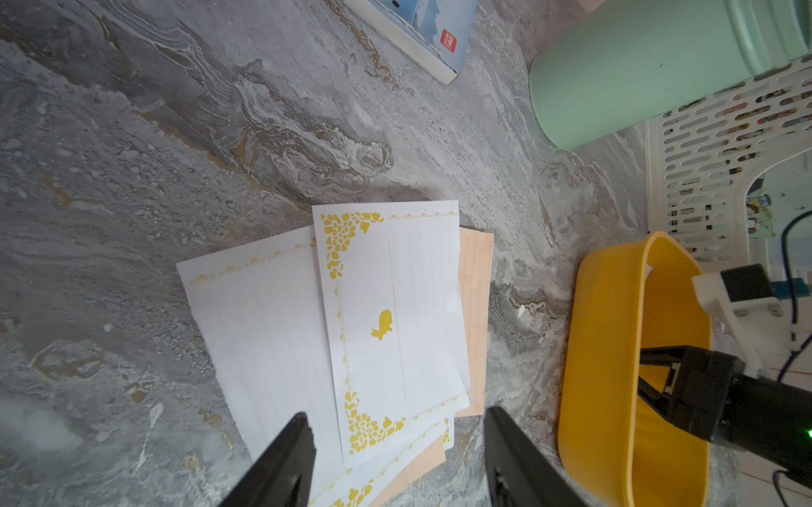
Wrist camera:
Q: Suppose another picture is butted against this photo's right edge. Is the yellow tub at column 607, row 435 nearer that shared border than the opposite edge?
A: Yes.
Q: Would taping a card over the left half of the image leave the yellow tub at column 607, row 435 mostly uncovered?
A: Yes.
